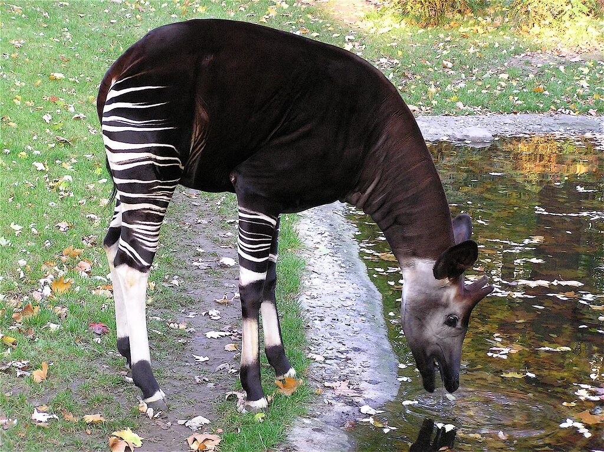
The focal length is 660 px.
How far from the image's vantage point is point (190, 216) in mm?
6719

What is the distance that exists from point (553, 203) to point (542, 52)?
707 cm

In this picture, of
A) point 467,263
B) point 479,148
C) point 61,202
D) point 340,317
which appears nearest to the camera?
point 467,263

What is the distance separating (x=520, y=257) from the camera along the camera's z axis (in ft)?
20.0

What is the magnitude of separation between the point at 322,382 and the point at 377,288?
5.00ft

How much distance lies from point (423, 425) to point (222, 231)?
10.4ft

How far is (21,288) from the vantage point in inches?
184

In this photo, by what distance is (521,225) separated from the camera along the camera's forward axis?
680 cm

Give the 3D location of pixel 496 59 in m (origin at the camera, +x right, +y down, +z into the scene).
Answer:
(3.75, -3.21, 12.84)

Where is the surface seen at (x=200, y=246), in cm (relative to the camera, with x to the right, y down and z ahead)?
(-92, 19, 602)

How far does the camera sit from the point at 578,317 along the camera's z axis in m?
5.14

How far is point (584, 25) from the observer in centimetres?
1455

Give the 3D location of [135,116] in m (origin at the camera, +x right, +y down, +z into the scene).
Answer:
(-0.86, -0.57, 3.46)

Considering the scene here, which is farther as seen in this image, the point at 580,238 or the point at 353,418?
the point at 580,238

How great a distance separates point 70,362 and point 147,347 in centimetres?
56

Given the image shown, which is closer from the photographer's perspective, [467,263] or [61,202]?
[467,263]

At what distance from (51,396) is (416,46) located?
1120 cm

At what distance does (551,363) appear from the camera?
4.52 metres

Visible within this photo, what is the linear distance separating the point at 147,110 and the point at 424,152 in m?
1.50

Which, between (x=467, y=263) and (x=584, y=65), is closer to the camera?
(x=467, y=263)

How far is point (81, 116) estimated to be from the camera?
8.44 metres

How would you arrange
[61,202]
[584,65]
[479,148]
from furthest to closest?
[584,65], [479,148], [61,202]

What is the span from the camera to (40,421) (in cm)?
340
